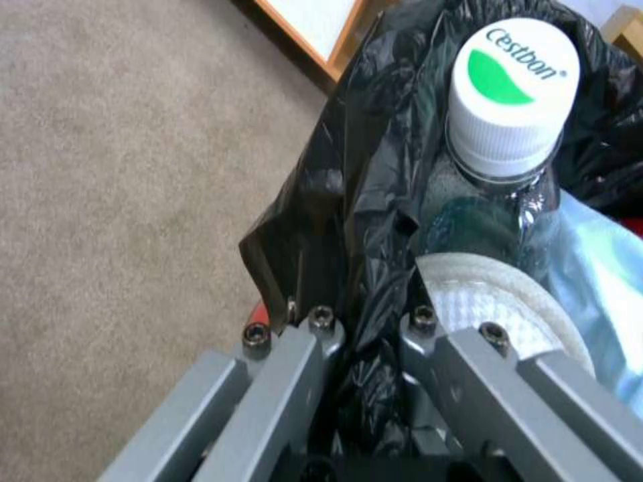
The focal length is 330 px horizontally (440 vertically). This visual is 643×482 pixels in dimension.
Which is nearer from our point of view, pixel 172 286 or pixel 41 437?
pixel 41 437

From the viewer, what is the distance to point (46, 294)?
0.483m

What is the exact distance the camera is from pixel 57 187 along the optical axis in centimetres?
55.8

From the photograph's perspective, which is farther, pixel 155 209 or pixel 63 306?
pixel 155 209

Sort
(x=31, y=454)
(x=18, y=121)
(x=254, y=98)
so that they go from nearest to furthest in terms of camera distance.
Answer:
(x=31, y=454)
(x=18, y=121)
(x=254, y=98)

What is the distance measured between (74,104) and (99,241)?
0.805 feet

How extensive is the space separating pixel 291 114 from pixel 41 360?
2.473 feet

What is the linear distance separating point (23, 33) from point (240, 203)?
0.493m

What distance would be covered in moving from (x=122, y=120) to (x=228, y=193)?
0.794 feet

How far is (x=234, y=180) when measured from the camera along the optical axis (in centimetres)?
77.3

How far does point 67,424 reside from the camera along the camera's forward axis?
432mm

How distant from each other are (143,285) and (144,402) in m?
0.149

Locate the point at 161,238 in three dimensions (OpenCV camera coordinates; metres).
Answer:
(-0.303, -0.001, 0.616)

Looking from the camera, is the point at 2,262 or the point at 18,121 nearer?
the point at 2,262

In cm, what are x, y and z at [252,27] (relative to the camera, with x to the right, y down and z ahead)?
(-23.7, -54.1, 110.8)

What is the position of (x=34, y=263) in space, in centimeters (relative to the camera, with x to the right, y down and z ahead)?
(-43.8, 2.8, 49.3)

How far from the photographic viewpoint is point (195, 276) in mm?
618

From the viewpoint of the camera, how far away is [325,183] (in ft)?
0.350

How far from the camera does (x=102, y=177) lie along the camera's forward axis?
60.7cm

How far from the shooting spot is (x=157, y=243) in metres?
0.608

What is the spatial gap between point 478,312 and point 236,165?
0.756 m

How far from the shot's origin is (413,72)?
0.327 ft

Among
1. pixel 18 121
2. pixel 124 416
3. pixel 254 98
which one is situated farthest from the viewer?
pixel 254 98
